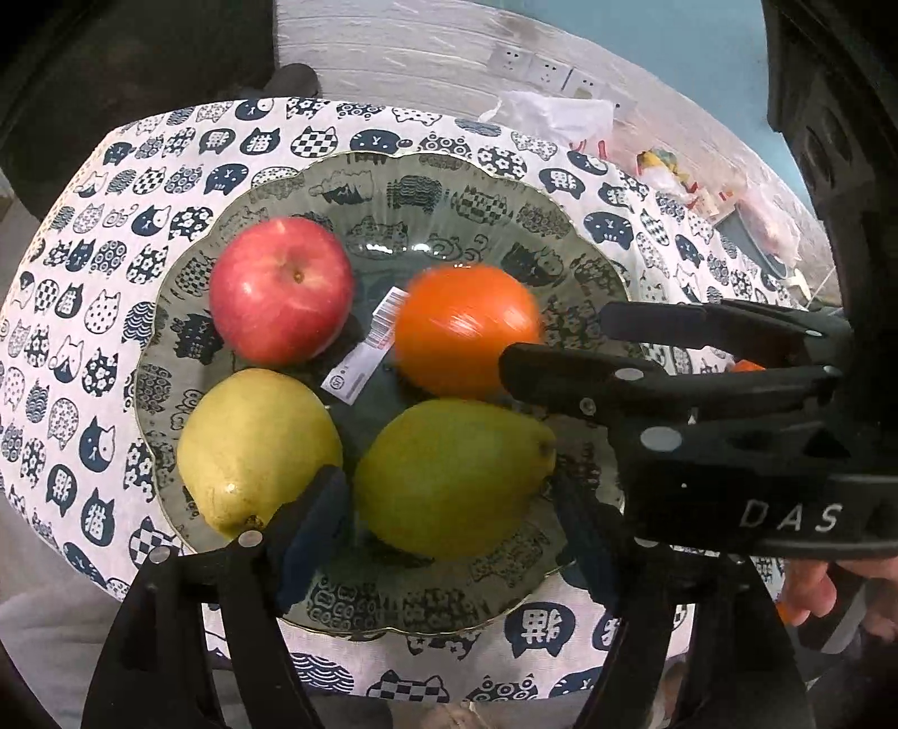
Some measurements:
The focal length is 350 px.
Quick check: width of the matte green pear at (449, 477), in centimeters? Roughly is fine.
Somewhere near 6 centimeters.
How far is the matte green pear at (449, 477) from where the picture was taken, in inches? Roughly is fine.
Its depth is about 4 inches.
